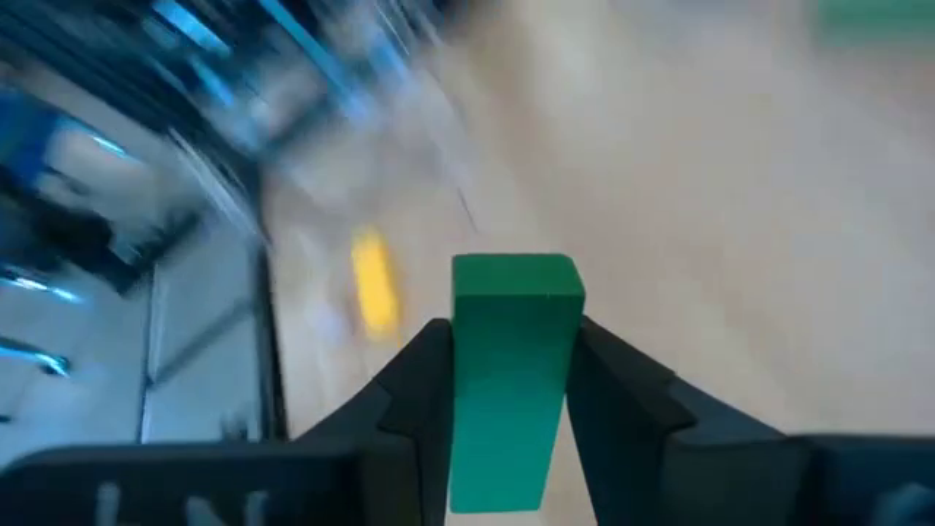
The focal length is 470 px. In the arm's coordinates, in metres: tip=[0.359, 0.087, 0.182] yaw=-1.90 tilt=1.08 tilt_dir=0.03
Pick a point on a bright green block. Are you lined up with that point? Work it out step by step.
Bright green block: at (517, 291)
Spot straight below the gripper: (509, 337)
Error right in the picture ≈ 0.012 m
Error up in the picture ≈ -0.002 m
Picture right, in the arm's axes = (cos(yaw), sin(yaw)) = (cos(-1.90), sin(-1.90)) = (-0.323, -0.946)
Picture up, in the arm's axes = (-sin(yaw), cos(yaw)) = (0.946, -0.323)
Move = error right · picture right + error up · picture up = 0.012 · (-0.323, -0.946) + (-0.002) · (0.946, -0.323) = (-0.006, -0.011) m
Goal = tip + move = (0.359, 0.087) + (-0.006, -0.011) = (0.353, 0.076) m
Length of the move = √((-0.006)² + (-0.011)²) = 0.013 m
Lined up (within 0.02 m)? 0.013 < 0.02, so yes
